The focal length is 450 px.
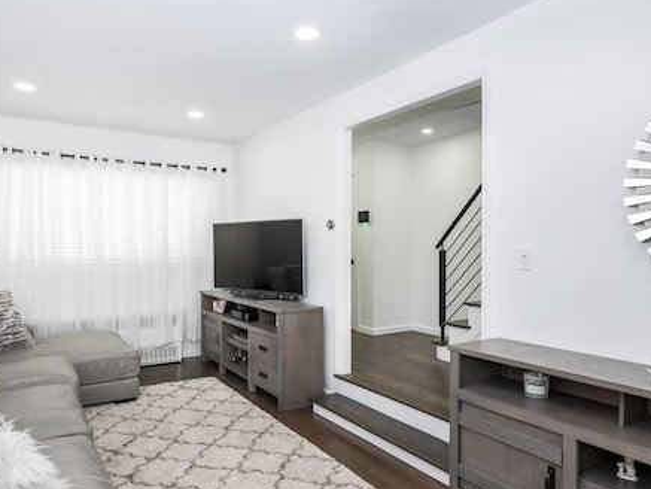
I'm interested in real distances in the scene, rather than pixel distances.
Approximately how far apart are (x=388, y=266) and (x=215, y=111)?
10.1ft

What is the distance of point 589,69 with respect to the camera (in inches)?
85.3

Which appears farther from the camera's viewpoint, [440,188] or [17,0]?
[440,188]

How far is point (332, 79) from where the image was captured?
3.34 meters

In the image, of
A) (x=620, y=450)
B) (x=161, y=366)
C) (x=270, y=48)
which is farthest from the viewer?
(x=161, y=366)

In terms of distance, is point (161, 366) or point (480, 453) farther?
point (161, 366)

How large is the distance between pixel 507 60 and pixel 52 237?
4.08 m

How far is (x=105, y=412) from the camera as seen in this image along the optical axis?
327 centimetres

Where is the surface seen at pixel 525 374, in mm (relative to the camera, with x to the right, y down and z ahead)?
(911, 603, 2105)

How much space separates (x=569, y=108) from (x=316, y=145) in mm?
2110

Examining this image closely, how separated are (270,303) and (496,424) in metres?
2.30

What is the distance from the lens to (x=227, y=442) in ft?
9.34

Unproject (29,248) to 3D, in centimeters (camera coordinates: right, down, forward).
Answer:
(-279, 4, 408)

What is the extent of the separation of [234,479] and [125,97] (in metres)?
2.98

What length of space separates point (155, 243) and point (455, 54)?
3.47 m

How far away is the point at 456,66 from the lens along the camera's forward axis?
275 centimetres

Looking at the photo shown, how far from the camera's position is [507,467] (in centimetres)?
198

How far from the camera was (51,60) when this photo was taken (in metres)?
2.88

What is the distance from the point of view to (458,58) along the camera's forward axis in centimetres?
274

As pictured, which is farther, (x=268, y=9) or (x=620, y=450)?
(x=268, y=9)

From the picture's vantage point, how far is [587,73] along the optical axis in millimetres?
2171

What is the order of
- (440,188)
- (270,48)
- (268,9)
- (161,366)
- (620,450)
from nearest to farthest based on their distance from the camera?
(620,450) → (268,9) → (270,48) → (161,366) → (440,188)

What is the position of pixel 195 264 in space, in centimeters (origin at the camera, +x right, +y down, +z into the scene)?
(-148, 24, 504)
